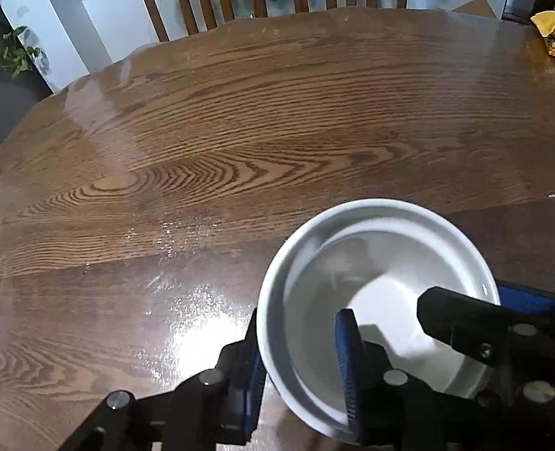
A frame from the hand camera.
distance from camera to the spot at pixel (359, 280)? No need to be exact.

It's roughly 12cm from the lens.

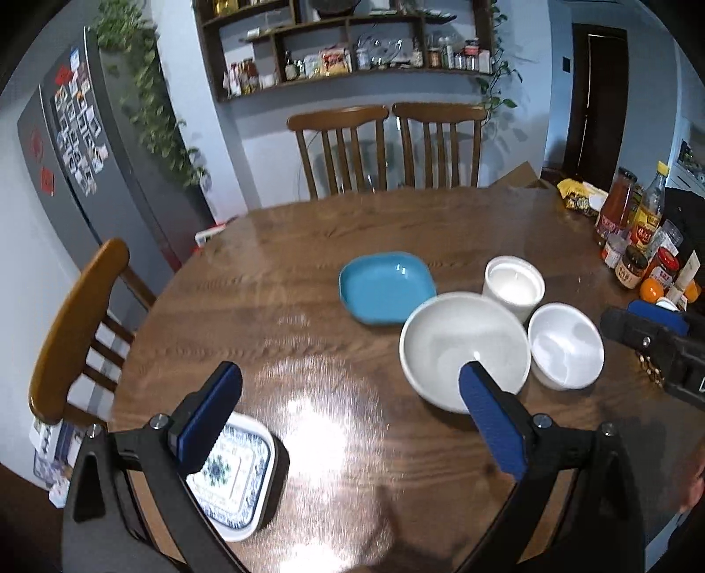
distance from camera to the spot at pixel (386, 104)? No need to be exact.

It's roughly 106cm from the lens.

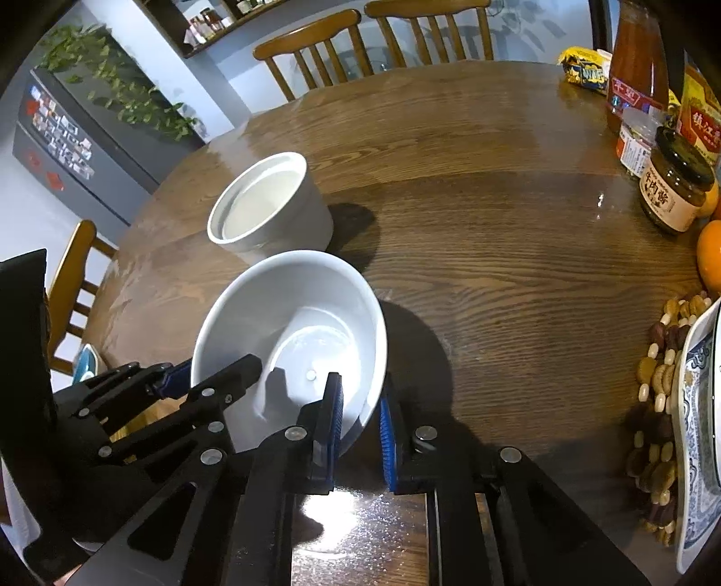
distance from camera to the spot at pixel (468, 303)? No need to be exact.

It's roughly 15cm from the lens.

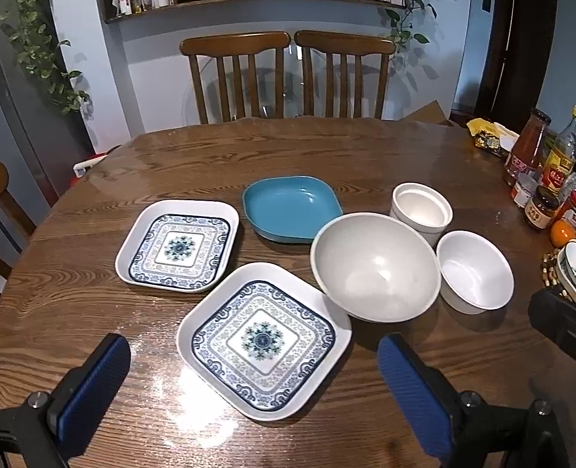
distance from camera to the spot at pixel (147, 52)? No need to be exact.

It's roughly 106cm from the lens.

